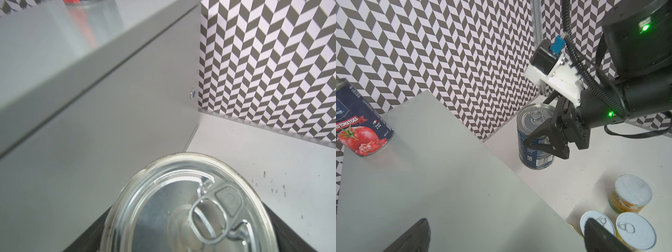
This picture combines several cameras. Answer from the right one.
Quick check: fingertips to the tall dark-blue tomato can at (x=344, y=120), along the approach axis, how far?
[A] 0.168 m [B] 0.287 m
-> A
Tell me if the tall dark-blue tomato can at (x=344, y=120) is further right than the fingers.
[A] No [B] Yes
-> A
